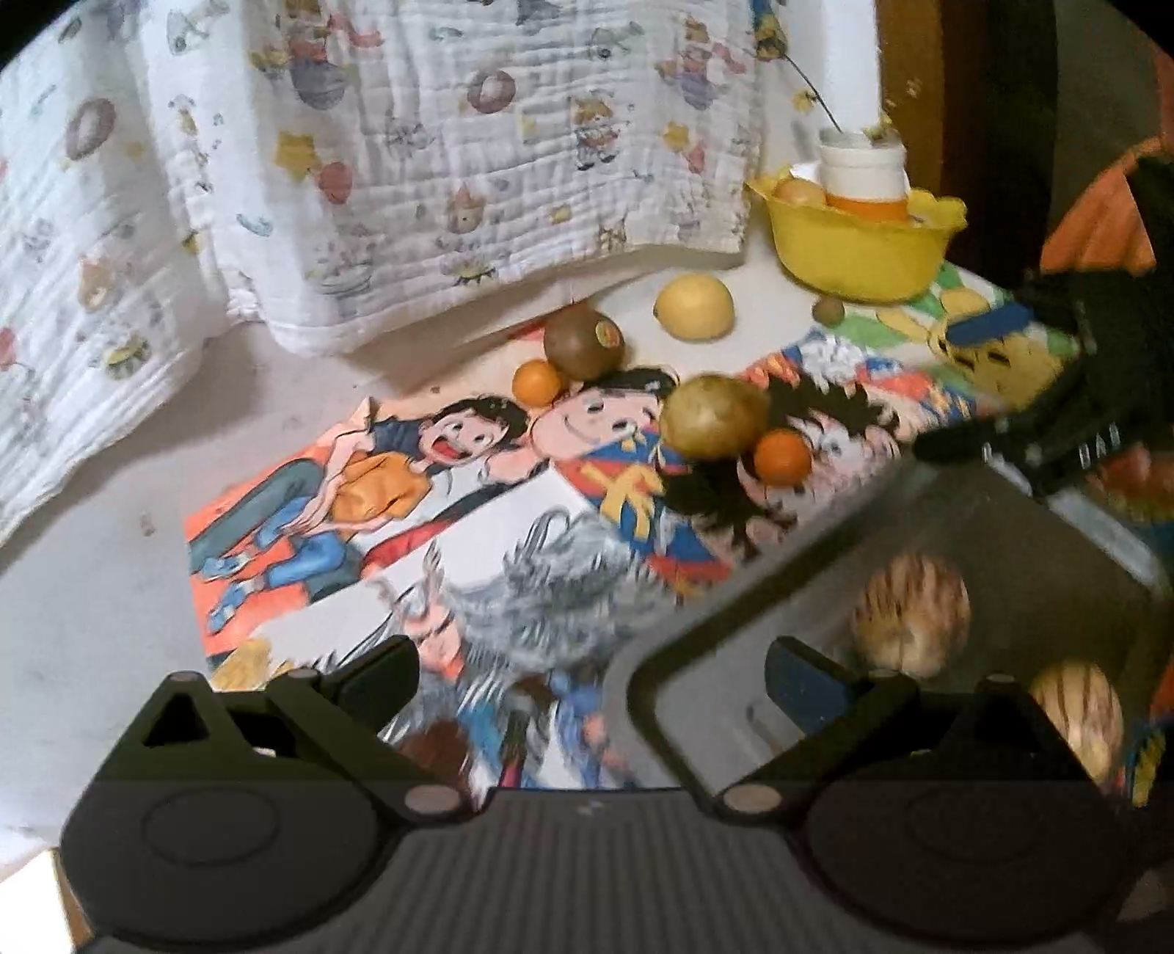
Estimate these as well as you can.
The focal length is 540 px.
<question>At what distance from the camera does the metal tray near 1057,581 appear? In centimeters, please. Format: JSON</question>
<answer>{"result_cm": 21.6}</answer>
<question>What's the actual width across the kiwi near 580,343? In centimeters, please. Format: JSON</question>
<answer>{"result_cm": 5.6}</answer>
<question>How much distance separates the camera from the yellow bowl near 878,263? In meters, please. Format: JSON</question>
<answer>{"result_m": 0.388}</answer>
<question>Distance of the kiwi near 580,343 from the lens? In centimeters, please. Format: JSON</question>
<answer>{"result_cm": 36.4}</answer>
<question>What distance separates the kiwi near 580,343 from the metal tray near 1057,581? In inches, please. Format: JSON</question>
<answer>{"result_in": 13.4}</answer>
